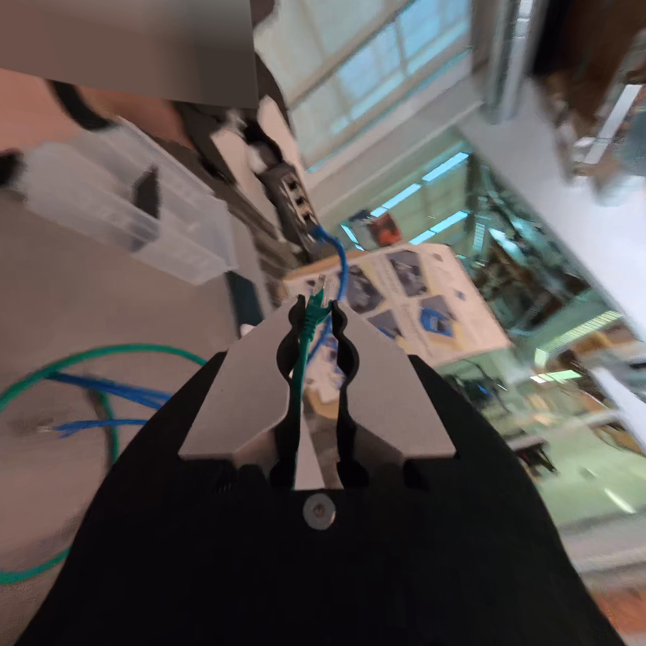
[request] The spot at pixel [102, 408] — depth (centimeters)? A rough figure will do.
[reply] 32 cm
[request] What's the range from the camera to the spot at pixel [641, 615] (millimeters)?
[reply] 1713 mm
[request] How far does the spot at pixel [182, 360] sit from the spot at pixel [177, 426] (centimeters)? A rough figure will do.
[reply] 44 cm
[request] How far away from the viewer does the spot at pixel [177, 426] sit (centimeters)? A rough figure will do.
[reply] 7 cm
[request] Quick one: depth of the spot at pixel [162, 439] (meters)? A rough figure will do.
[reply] 0.07 m
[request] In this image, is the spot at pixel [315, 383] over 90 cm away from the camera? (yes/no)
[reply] no
